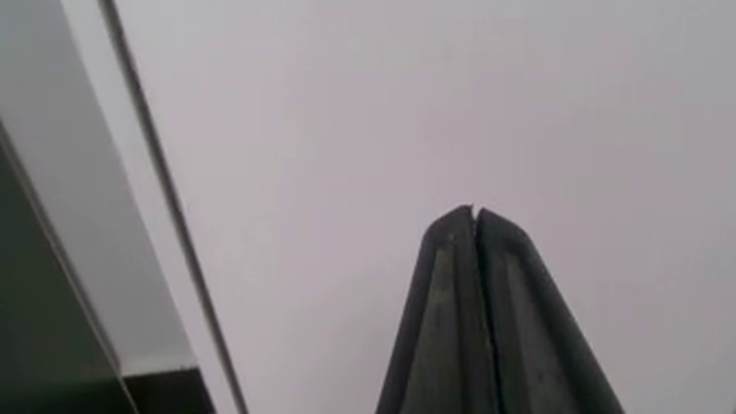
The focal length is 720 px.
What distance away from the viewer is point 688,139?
254mm

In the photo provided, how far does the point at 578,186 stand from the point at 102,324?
562mm

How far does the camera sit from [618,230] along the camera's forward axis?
0.281m

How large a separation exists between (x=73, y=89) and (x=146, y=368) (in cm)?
31.7

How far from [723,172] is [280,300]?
183 millimetres

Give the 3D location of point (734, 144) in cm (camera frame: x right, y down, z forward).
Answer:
(13.4, -2.3, 25.6)

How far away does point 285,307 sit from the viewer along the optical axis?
30.7cm

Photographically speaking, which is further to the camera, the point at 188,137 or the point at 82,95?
the point at 82,95

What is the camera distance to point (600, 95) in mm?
241

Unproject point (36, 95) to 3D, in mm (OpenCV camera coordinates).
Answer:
(-241, -80, 552)

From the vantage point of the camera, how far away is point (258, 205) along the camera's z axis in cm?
27.1

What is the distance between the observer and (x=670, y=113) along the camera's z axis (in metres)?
0.246

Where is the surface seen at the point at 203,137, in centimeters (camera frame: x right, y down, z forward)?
(-5.5, -2.3, 25.0)

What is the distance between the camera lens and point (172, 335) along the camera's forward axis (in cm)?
72.0

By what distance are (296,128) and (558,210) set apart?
104 mm

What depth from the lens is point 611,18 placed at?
22.3 cm

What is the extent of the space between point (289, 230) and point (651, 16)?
14.7cm

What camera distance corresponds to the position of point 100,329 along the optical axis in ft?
2.315

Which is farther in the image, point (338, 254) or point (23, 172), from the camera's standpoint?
point (23, 172)
